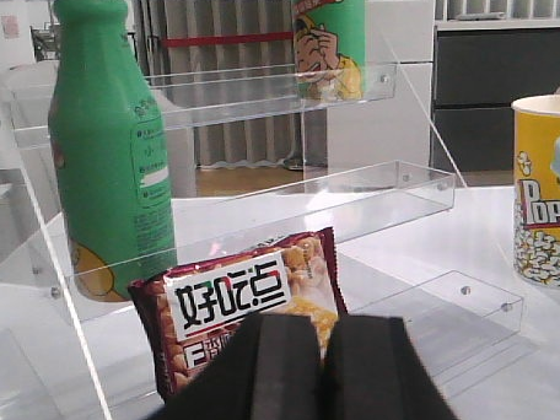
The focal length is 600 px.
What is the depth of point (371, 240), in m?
0.757
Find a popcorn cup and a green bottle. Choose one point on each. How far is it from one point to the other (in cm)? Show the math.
Popcorn cup: at (547, 253), depth ≈ 60.0 cm
Green bottle: at (107, 134), depth ≈ 34.6 cm
Gap across the image ≈ 35.4 cm
Depth gap = 60.0 - 34.6 = 25.4 cm
Distance = sqrt(gap across the image^2 + depth gap^2) = sqrt(35.4^2 + 25.4^2) = 43.6 cm
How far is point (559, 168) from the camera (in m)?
0.376
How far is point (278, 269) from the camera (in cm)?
38.9
